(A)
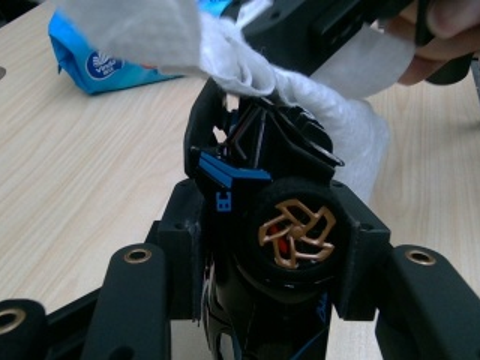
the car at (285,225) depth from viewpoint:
7.9 cm
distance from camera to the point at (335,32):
9.7 cm
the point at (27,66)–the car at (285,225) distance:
42.2 cm
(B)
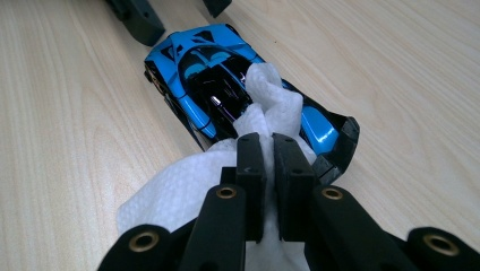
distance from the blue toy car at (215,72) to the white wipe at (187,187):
8.3 cm
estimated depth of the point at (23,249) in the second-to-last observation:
21.6 cm
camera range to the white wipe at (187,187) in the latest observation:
8.9 cm
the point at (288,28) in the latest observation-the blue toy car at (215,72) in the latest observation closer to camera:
the blue toy car at (215,72) in the latest observation
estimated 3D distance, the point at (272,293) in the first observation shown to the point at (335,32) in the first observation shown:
7.6 cm
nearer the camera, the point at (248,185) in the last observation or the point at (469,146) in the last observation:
the point at (248,185) in the last observation
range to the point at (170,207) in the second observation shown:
8.6 cm
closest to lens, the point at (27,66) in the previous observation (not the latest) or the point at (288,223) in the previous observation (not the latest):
the point at (288,223) in the previous observation (not the latest)
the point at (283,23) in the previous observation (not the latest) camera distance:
9.2 cm
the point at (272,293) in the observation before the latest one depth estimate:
8.0 cm
